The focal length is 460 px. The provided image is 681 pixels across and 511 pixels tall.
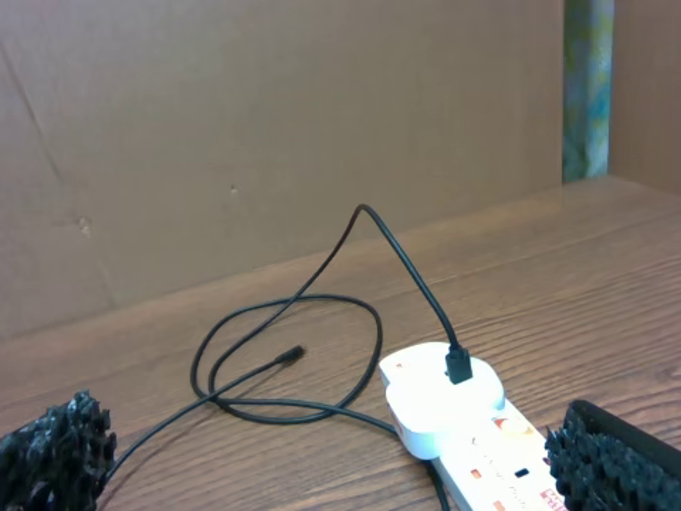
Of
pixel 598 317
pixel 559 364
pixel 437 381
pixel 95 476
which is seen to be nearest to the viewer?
pixel 95 476

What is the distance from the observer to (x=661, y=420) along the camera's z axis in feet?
0.956

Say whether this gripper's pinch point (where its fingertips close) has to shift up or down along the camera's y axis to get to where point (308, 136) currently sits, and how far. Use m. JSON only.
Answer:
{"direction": "up", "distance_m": 0.185}

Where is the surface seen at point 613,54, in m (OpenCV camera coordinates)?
(0.370, -0.272, 0.618)

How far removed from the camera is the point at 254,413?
375mm

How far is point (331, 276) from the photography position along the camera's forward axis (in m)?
0.565

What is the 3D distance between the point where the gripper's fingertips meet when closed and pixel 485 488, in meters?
0.194

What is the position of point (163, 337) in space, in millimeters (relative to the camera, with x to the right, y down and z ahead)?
(-197, 91, 513)

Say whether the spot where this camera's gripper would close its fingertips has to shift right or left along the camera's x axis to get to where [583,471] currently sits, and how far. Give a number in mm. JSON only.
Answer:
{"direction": "right", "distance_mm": 46}

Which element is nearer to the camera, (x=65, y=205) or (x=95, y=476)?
(x=95, y=476)

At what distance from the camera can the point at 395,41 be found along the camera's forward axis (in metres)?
0.561

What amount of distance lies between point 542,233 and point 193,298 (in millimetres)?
440

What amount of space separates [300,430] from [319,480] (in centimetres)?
5.0

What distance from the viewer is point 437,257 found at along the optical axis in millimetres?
553

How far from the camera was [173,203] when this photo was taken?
1.902 feet

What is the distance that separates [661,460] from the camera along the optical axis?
0.068 m

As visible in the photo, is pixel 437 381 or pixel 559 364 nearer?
pixel 437 381

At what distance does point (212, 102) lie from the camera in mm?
546

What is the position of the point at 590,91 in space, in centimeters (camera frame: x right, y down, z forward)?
(35.3, -23.1, 64.4)

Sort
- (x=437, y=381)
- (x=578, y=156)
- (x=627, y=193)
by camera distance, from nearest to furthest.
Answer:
(x=437, y=381) → (x=627, y=193) → (x=578, y=156)

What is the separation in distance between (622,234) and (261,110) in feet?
1.447

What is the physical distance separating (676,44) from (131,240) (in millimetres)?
695

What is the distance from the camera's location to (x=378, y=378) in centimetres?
38.2

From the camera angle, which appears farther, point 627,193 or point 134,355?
point 627,193

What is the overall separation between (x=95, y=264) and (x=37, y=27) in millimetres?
276

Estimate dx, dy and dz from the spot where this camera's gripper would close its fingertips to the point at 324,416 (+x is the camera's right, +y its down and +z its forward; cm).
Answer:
(-1.2, 9.0, 26.0)

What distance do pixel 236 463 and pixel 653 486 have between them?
1.024 ft
